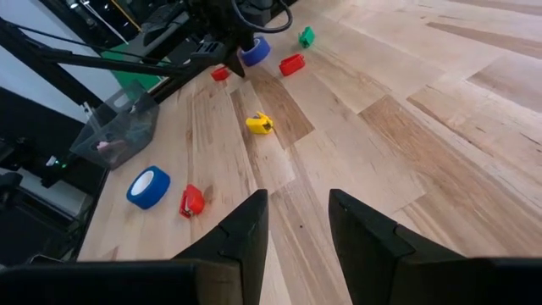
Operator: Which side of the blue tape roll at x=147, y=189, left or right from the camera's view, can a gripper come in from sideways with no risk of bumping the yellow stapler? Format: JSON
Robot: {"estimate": "left"}
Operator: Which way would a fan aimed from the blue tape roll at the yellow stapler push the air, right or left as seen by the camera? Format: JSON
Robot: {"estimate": "right"}
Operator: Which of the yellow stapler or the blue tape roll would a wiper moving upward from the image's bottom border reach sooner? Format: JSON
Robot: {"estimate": "the blue tape roll"}
